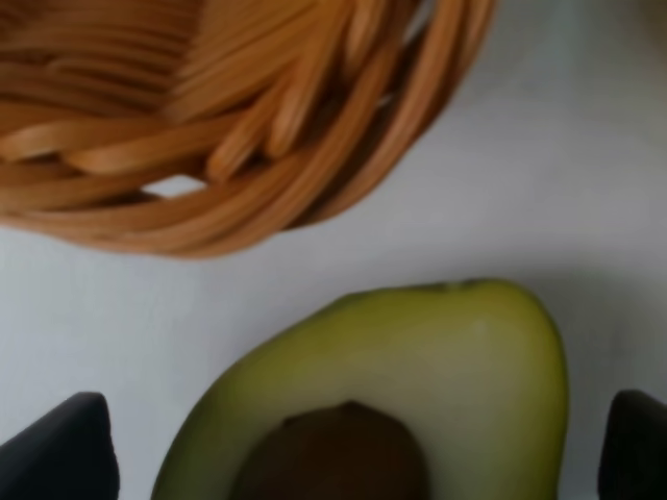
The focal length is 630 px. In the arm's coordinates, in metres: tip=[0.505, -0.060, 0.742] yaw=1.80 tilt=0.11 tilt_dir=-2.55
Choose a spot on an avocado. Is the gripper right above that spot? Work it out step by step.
Avocado: pixel (417, 385)
Spot straight below the gripper: (356, 415)
Offset right in the picture ≈ 0.011 m
Offset up in the picture ≈ 0.008 m
Picture right, in the arm's axes = (cos(yaw), sin(yaw)) = (cos(1.80), sin(1.80)) = (-0.227, 0.974)
Picture up, in the arm's axes = (-sin(yaw), cos(yaw)) = (-0.974, -0.227)
Move = offset right * picture right + offset up * picture up = 0.011 * (-0.227, 0.974) + 0.008 * (-0.974, -0.227) = (-0.010, 0.009) m
Target = tip + move = (0.505, -0.060) + (-0.010, 0.009) = (0.495, -0.051) m
Length of the move = sqrt((-0.010)^2 + 0.009^2) = 0.013 m
Lined up (within 0.02 m)? 0.013 < 0.02, so yes
